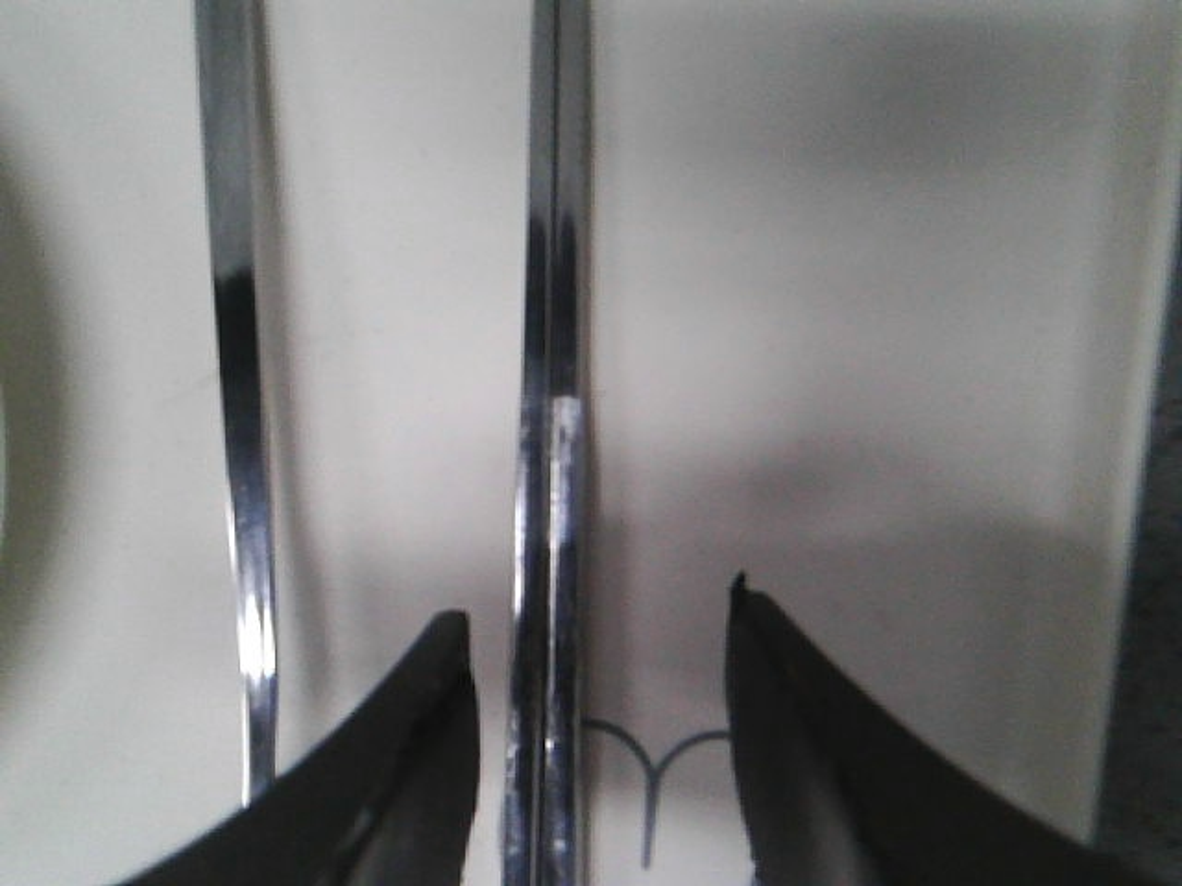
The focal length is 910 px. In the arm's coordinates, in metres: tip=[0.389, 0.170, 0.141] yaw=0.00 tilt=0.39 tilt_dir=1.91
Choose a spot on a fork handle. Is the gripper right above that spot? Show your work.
Fork handle: pixel (237, 408)
Where the gripper would land: (630, 624)
Offset right in the picture ≈ -0.061 m
Offset up in the picture ≈ 0.035 m
Picture right, in the arm's axes = (cos(yaw), sin(yaw)) = (cos(0.00), sin(0.00)) = (1.000, 0.000)
Picture up, in the arm's axes = (-sin(yaw), cos(yaw)) = (0.000, 1.000)
Move = offset right × picture right + offset up × picture up = -0.061 × (1.000, 0.000) + 0.035 × (0.000, 1.000) = (-0.061, 0.035) m
New position = tip + move = (0.389, 0.170) + (-0.061, 0.035) = (0.328, 0.205) m
Distance to move = √((-0.061)² + 0.035²) = 0.070 m
Lined up (within 0.02 m)? 0.070 ≥ 0.02, so no
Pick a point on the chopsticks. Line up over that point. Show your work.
Chopsticks: pixel (551, 464)
Where the gripper would land: (630, 624)
Offset right in the picture ≈ -0.011 m
Offset up in the picture ≈ 0.025 m
Picture right, in the arm's axes = (cos(yaw), sin(yaw)) = (cos(0.00), sin(0.00)) = (1.000, 0.000)
Picture up, in the arm's axes = (-sin(yaw), cos(yaw)) = (0.000, 1.000)
Move = offset right × picture right + offset up × picture up = -0.011 × (1.000, 0.000) + 0.025 × (0.000, 1.000) = (-0.011, 0.025) m
New position = tip + move = (0.389, 0.170) + (-0.011, 0.025) = (0.378, 0.195) m
Distance to move = √((-0.011)² + 0.025²) = 0.027 m
Lined up to begin with (within 0.02 m)? 0.027 ≥ 0.02, so no
